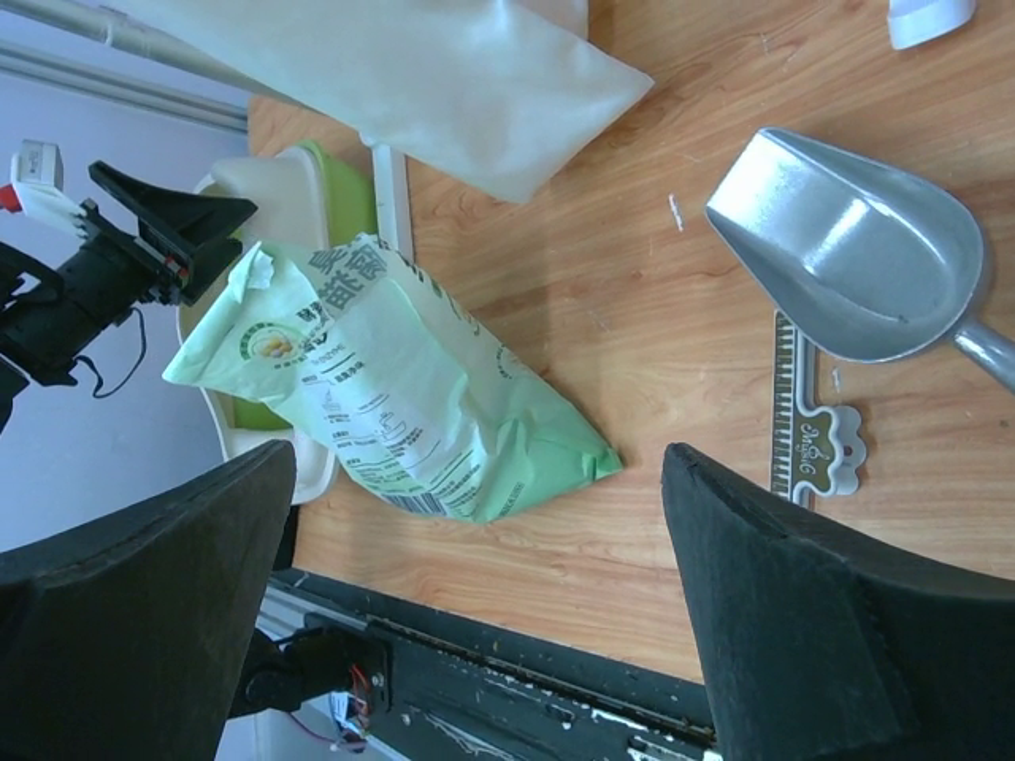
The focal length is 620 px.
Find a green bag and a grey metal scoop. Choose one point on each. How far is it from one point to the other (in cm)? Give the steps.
Green bag: pixel (346, 341), depth ≈ 34.0 cm
Grey metal scoop: pixel (873, 257), depth ≈ 30.1 cm
Offset in the image plane ≈ 27.1 cm
Depth offset = 34.0 - 30.1 = 3.9 cm
Total distance = sqrt(offset in the image plane^2 + depth offset^2) = sqrt(27.1^2 + 3.9^2) = 27.4 cm
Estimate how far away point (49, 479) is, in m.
0.793
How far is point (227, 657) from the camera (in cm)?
11.3
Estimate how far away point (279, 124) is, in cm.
86.9
